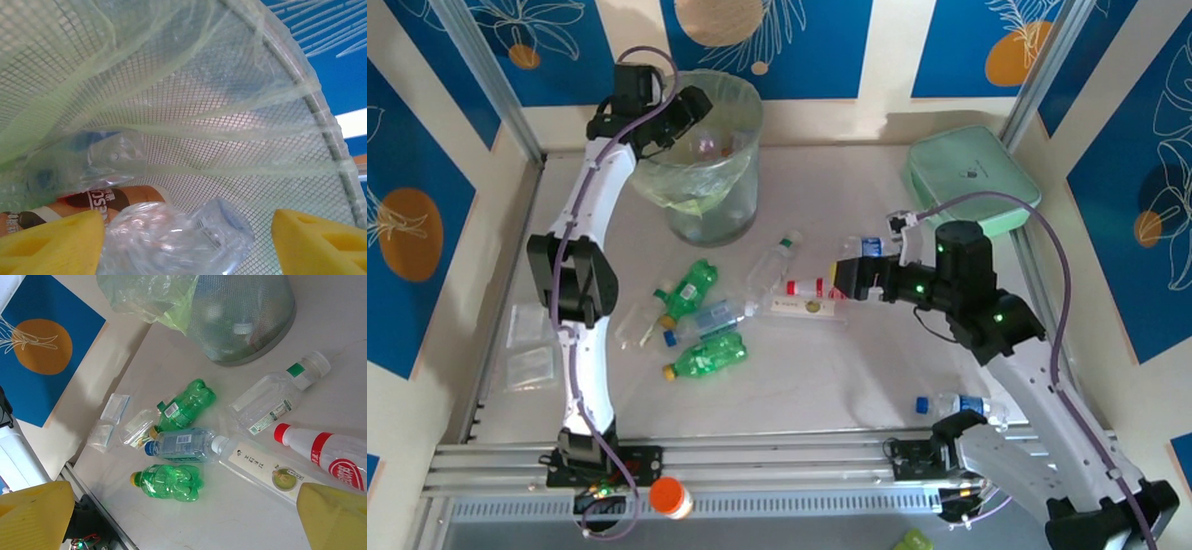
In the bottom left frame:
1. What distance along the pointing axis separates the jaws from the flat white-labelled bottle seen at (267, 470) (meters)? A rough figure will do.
roughly 0.15 m
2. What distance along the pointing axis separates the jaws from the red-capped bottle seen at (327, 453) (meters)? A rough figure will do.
roughly 0.15 m
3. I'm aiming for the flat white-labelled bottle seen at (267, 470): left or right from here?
right
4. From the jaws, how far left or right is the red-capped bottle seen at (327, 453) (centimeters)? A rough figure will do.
17 cm right
